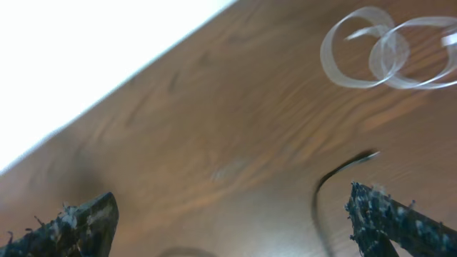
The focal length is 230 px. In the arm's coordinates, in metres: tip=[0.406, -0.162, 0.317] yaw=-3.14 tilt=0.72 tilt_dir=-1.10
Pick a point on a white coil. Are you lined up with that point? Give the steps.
White coil: pixel (389, 54)
Going straight down, the gripper lands at: (298, 183)
Offset right in the image ≈ 0.152 m
Offset up in the image ≈ 0.204 m
Image right, in the arm's axes = (cos(yaw), sin(yaw)) = (cos(-3.14), sin(-3.14)) = (-1.000, -0.002)
Image up, in the arm's axes = (-sin(yaw), cos(yaw)) = (0.002, -1.000)
Move = offset right × image right + offset up × image up = 0.152 × (-1.000, -0.002) + 0.204 × (0.002, -1.000) = (-0.152, -0.204) m
New position = tip + move = (0.406, -0.162) + (-0.152, -0.204) = (0.254, -0.366) m
Length of the move = √((-0.152)² + (-0.204)²) = 0.254 m
Lined up (within 0.02 m)? 0.254 ≥ 0.02, so no
